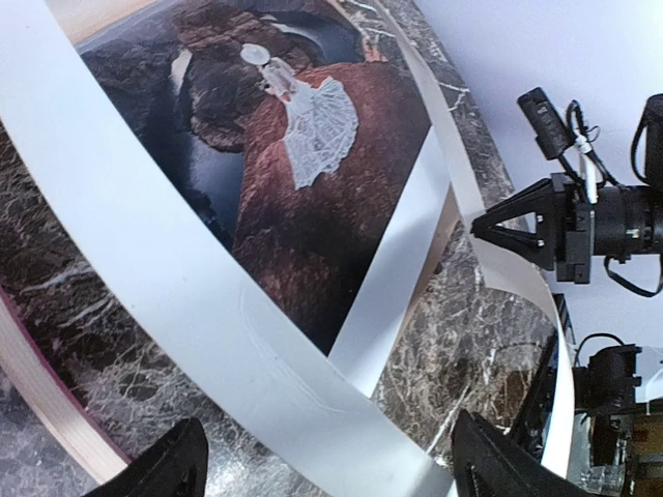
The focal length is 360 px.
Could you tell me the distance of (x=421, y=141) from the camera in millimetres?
341

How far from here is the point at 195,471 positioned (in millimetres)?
81

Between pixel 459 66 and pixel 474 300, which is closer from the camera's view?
pixel 474 300

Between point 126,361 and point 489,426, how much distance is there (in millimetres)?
157

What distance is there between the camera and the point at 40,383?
0.354ft

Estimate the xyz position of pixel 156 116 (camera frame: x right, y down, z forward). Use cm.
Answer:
(-9.6, -7.7, 18.1)

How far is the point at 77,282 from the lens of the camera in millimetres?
143

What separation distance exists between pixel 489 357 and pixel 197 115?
35.9 cm

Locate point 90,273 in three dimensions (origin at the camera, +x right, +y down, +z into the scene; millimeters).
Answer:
(-113, 12, 148)

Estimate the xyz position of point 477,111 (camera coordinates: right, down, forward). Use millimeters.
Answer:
(236, -212, 481)

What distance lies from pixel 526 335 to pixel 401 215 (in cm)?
28.8

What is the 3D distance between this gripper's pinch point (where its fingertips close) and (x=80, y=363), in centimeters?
12.5

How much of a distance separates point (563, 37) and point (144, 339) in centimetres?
63.0

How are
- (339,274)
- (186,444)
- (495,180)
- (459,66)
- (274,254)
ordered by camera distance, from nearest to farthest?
(186,444)
(274,254)
(339,274)
(495,180)
(459,66)

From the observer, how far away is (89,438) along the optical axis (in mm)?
114

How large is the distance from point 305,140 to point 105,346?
0.185 m

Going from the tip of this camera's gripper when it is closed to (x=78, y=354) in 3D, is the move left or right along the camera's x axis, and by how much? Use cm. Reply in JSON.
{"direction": "left", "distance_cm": 11.8}

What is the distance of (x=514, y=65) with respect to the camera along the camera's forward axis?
45.8 cm

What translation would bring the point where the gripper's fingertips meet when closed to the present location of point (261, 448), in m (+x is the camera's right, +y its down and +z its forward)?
(-0.038, 0.061, 0.089)

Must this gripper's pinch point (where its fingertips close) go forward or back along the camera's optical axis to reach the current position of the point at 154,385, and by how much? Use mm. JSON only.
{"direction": "forward", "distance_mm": 63}

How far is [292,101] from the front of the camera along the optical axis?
24.7 cm

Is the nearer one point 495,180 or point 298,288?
point 298,288

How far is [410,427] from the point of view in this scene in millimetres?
255

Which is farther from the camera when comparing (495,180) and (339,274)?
(495,180)

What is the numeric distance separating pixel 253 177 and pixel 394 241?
0.125 meters

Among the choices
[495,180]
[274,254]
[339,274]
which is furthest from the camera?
[495,180]

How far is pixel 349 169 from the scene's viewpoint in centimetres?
26.8
